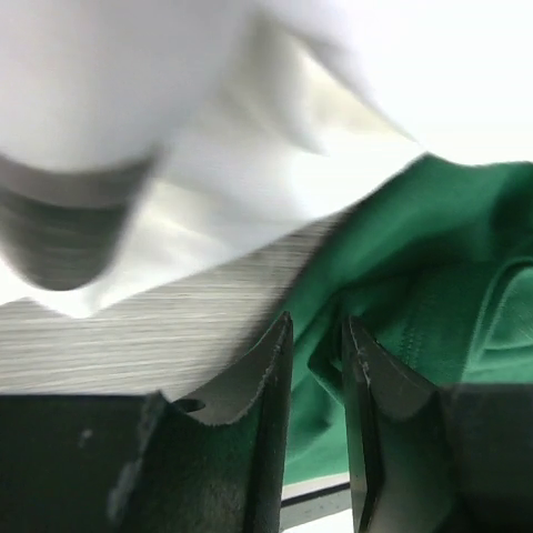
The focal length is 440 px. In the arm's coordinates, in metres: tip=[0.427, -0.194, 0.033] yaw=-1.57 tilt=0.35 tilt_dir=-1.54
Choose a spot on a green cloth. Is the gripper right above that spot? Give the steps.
Green cloth: at (498, 272)
Where the gripper would land: (306, 290)
Error right in the image ≈ 0.059 m
Error up in the image ≈ 0.014 m
Image right, in the arm's axes = (cos(yaw), sin(yaw)) = (cos(-1.57), sin(-1.57)) = (0.001, -1.000)
Image up, in the arm's axes = (-sin(yaw), cos(yaw)) = (1.000, 0.001)
Move = error right · image right + error up · image up = 0.059 · (0.001, -1.000) + 0.014 · (1.000, 0.001) = (0.014, -0.059) m
Goal = tip + move = (0.427, -0.194) + (0.014, -0.059) = (0.441, -0.253) m
Length of the move = √(0.014² + (-0.059)²) = 0.061 m
Lined up (within 0.02 m)? 0.061 ≥ 0.02, so no
